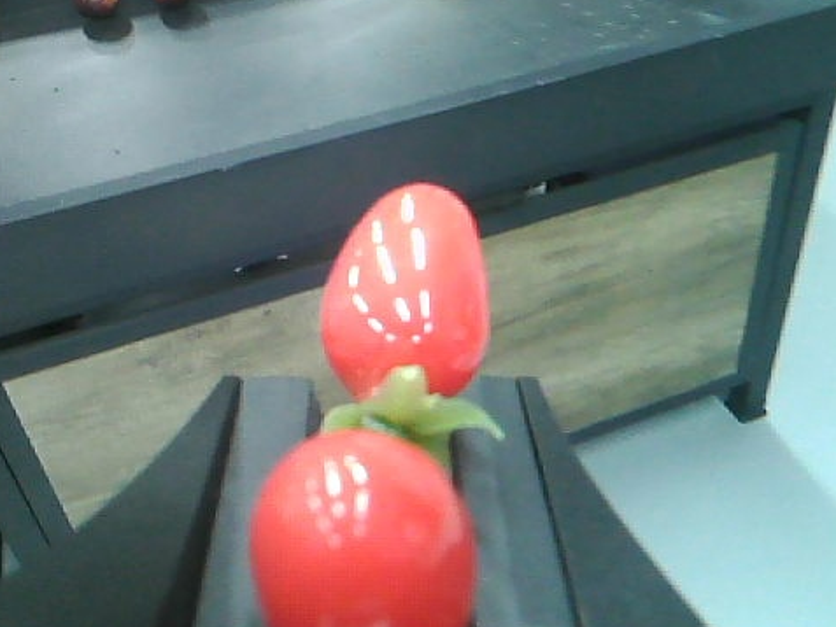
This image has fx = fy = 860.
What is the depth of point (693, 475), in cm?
132.4
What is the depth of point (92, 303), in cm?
79.0
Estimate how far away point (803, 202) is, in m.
1.137
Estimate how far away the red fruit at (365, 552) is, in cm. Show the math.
Real size ≈ 2.0 cm
Endpoints: (251, 552), (475, 552)
Size in the image = 475 - 251 = 224 px
Depth = focal length * real size / size in the image = 860 * 2.0 / 224 = 7.7 cm
